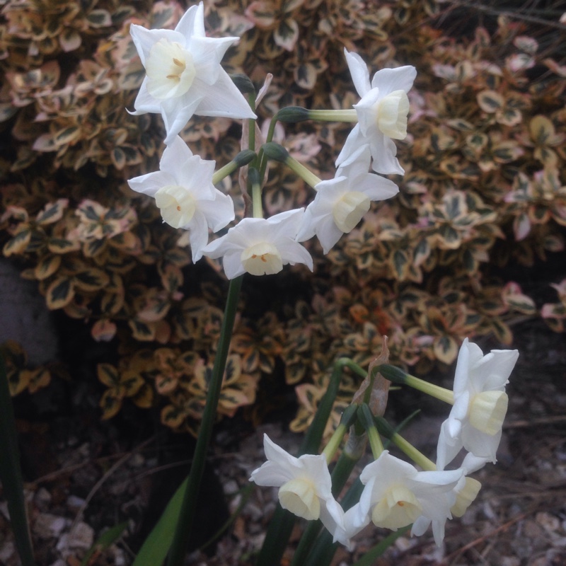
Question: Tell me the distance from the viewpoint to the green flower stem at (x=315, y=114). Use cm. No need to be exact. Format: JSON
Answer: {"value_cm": 30}

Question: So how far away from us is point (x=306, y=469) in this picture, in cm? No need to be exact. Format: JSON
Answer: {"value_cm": 28}

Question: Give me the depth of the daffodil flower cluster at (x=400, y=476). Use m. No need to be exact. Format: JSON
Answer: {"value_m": 0.27}

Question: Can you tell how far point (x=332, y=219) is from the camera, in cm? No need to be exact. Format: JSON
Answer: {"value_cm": 29}

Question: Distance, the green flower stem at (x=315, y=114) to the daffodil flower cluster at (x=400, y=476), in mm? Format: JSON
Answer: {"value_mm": 143}

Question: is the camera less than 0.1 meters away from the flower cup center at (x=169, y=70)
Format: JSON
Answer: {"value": false}

